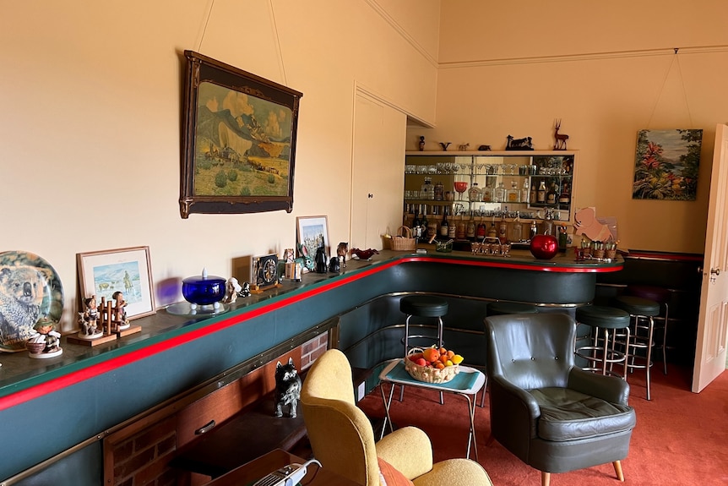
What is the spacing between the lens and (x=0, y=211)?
1830 millimetres

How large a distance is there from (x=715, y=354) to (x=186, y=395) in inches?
204

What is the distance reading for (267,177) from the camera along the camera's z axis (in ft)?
10.8

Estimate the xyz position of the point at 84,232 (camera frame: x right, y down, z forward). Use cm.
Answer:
(-111, -4, 215)

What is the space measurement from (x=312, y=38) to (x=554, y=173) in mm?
3679

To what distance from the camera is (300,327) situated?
137 inches

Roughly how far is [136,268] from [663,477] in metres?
3.33

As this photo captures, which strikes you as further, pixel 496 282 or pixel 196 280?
pixel 496 282

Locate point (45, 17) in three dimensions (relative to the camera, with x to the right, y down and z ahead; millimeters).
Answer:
(-1130, -799, 1923)

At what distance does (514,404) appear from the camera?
3193mm

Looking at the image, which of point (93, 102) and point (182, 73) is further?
point (182, 73)

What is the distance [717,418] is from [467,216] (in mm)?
3239

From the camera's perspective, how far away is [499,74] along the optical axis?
6574 mm

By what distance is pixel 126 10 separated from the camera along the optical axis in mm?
2258

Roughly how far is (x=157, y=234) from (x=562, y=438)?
2402 millimetres

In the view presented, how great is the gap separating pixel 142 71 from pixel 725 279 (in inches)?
215

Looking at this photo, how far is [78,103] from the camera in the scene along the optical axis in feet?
6.83

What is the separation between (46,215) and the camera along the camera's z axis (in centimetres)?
199

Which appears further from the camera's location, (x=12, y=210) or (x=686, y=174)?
(x=686, y=174)

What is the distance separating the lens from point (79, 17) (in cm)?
205

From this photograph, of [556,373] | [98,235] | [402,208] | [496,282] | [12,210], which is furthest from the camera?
[402,208]

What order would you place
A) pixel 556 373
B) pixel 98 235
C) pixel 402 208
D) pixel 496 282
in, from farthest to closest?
pixel 402 208 → pixel 496 282 → pixel 556 373 → pixel 98 235

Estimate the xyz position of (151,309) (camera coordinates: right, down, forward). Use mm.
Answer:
(-957, 301, 2445)
